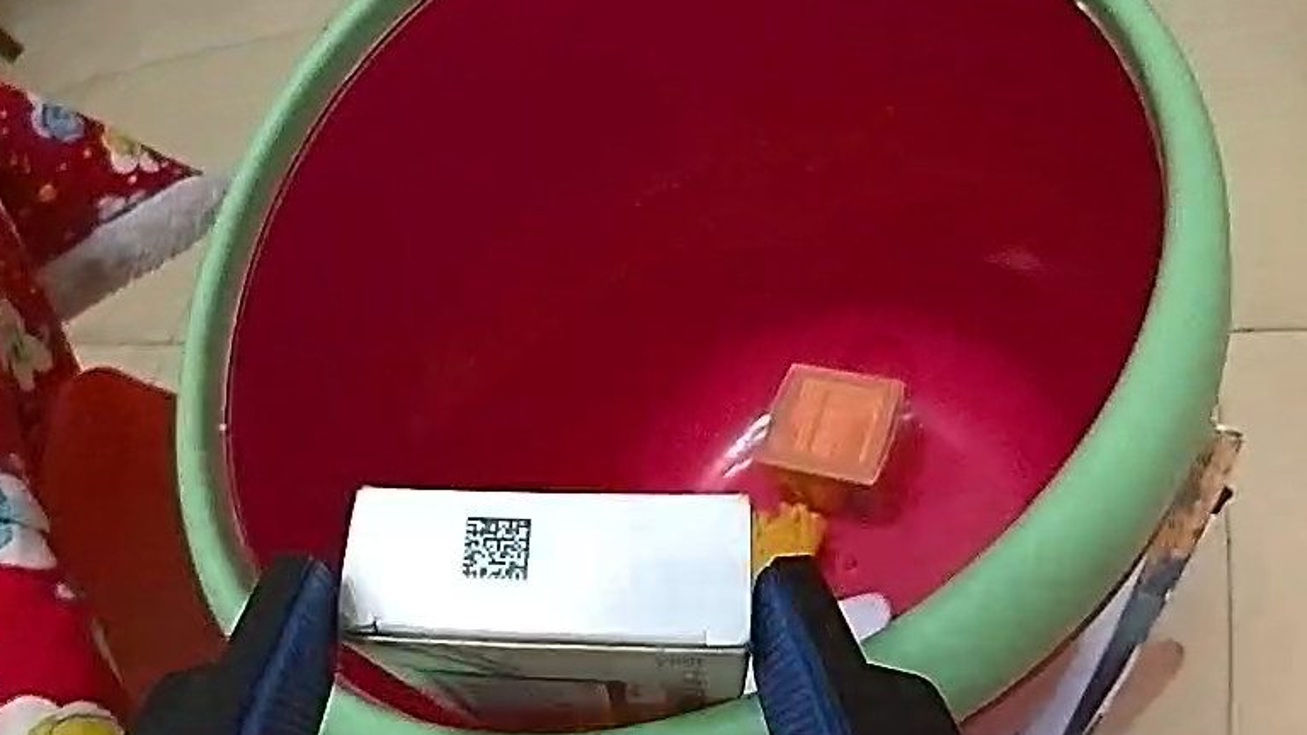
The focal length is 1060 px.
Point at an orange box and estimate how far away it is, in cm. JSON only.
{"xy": [833, 422], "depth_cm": 39.0}
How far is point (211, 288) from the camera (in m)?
0.27
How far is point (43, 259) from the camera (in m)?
0.49
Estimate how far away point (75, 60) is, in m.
1.65
